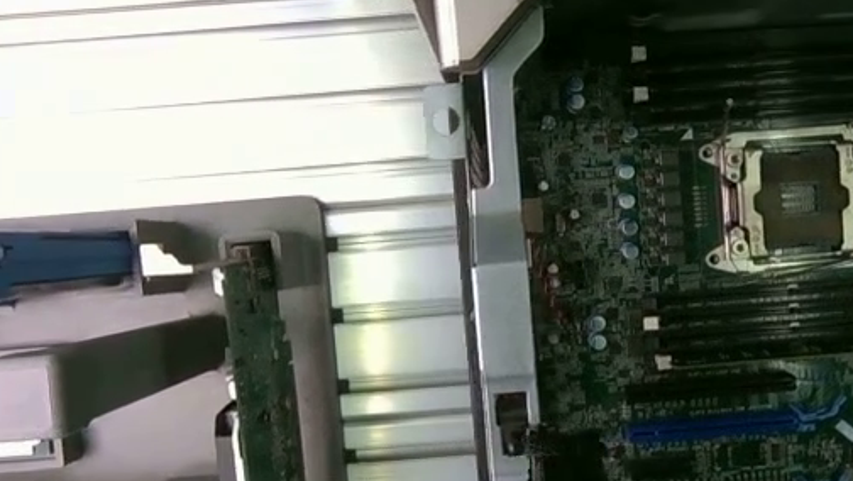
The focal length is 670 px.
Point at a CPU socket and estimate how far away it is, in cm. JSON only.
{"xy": [797, 193], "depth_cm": 35.0}
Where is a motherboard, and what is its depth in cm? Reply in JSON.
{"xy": [794, 248], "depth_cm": 35.0}
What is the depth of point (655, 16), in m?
0.326
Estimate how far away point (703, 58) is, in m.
0.345
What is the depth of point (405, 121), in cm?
36.5
